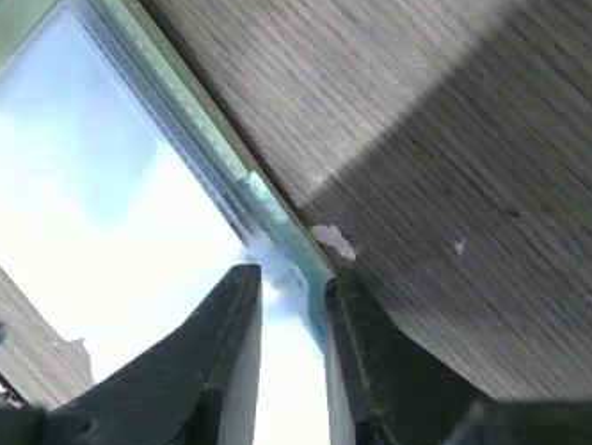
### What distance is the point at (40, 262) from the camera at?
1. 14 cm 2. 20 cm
2

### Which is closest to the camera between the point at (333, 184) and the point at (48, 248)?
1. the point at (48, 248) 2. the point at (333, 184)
2

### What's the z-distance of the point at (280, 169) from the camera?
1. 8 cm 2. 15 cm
2

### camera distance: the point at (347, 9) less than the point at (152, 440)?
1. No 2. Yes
1

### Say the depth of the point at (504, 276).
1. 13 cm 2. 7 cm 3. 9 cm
1

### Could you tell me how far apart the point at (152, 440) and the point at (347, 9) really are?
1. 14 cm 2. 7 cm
2

